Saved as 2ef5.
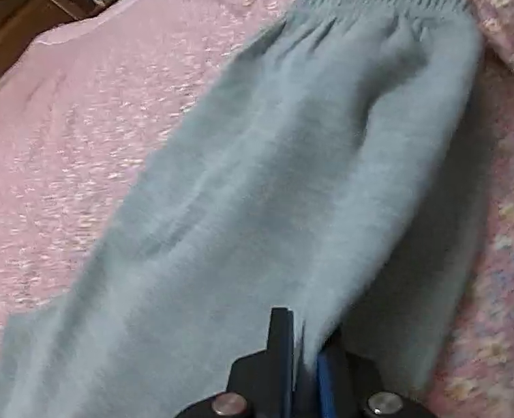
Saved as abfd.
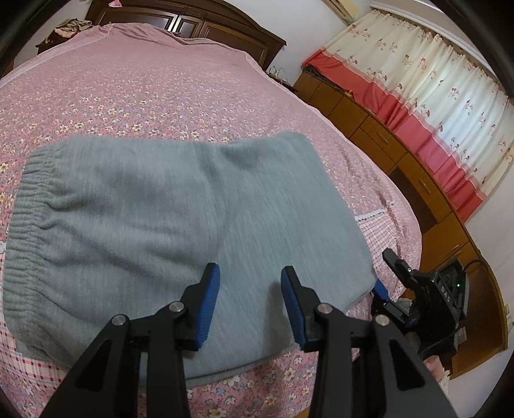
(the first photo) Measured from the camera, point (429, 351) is 5.1 in away.
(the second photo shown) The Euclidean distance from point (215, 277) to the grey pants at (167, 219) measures 1.9 in.
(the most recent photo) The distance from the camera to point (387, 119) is 62.5 in.
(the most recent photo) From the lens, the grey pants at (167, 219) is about 4.7 in away.
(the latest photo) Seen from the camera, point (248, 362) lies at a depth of 4.0 in.
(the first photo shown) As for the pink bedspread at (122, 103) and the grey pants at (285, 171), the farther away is the pink bedspread.
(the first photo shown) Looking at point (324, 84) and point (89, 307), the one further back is point (89, 307).
